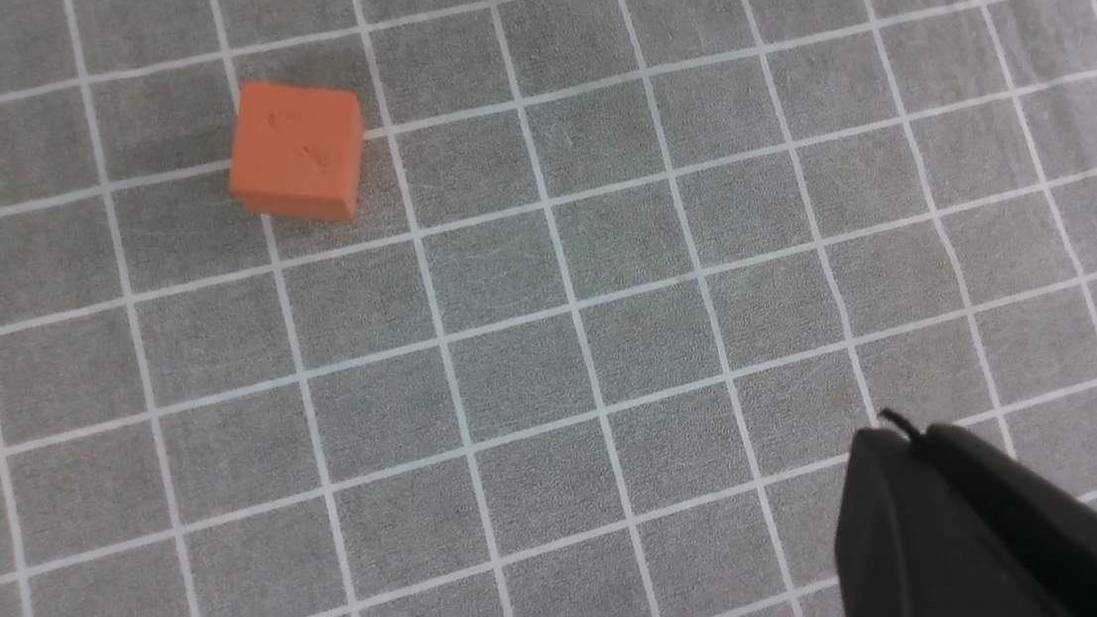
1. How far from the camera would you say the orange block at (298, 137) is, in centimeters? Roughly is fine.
About 28cm
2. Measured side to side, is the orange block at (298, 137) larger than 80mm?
No
